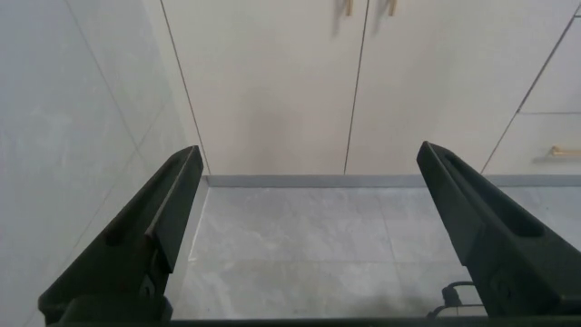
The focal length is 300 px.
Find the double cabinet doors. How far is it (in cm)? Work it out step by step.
Position in the image: (353, 82)
Edges: (186, 87), (528, 87)
Size in the image = 528 - 186 = 342 px
Real size ≈ 74.9 cm
Depth = focal length · real size / size in the image = 300 · 74.9 / 342 = 65.7 cm
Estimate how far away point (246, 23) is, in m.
0.55
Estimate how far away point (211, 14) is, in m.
0.53
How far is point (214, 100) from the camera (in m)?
0.65
